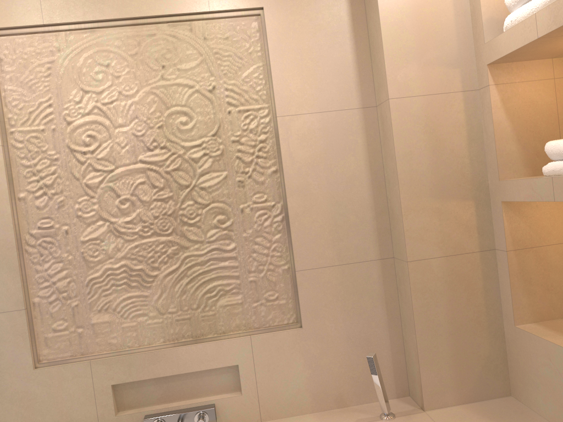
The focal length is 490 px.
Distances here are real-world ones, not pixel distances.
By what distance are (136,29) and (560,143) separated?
161cm

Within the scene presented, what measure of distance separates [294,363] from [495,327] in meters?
0.82

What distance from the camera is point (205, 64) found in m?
1.98

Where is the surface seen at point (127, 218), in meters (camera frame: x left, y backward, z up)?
(0.62, -1.96, -0.03)

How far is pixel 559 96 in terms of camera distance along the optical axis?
6.20ft

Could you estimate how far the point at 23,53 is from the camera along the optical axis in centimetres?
190

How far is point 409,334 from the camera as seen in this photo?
199 cm

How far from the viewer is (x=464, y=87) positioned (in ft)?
6.31

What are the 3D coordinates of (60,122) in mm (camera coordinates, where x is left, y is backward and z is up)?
(870, -1923, 348)

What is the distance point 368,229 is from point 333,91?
59cm

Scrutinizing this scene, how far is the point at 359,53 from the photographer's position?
2.03 m

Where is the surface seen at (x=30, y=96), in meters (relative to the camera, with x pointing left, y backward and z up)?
(0.98, -1.91, 0.45)

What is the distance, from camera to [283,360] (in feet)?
6.62

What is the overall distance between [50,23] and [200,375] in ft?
4.99

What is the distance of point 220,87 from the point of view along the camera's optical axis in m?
1.99

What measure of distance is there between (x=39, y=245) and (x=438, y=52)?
1.74 meters

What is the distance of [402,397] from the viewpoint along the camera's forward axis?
208cm

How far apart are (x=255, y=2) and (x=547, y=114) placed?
123 cm
